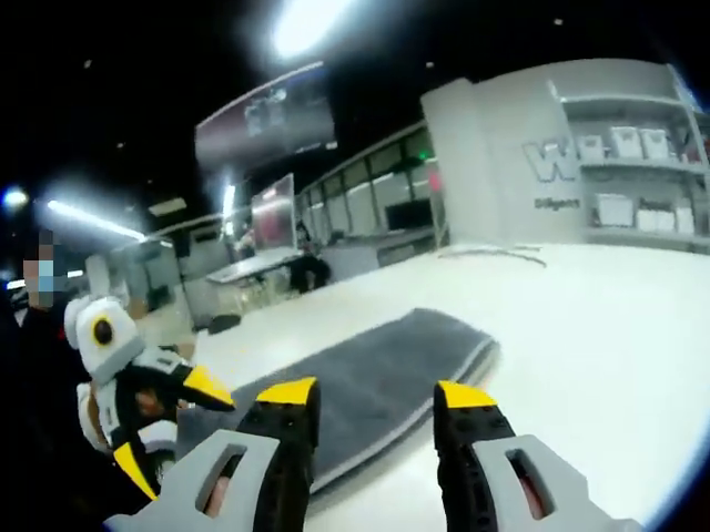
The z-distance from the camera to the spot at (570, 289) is 34.8 centimetres.
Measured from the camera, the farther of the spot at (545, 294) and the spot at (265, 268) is the spot at (265, 268).
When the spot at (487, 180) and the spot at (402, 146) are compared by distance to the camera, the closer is the spot at (487, 180).
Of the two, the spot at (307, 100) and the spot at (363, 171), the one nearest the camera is the spot at (307, 100).
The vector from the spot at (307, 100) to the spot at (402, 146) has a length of 350.0 centimetres.
